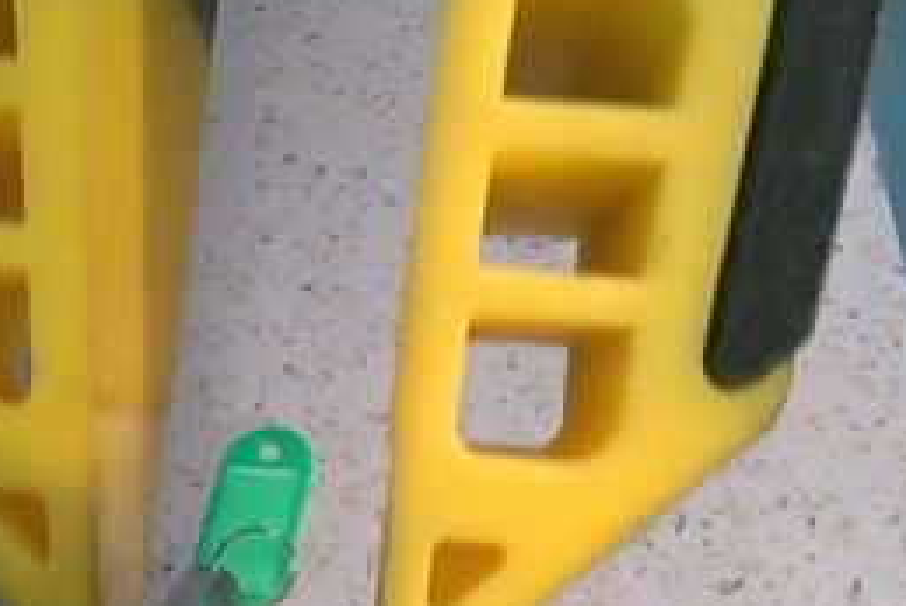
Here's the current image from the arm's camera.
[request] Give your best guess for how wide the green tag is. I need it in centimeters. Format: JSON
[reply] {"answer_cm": 2.1}
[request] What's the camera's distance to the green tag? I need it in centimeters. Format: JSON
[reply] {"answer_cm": 30.8}
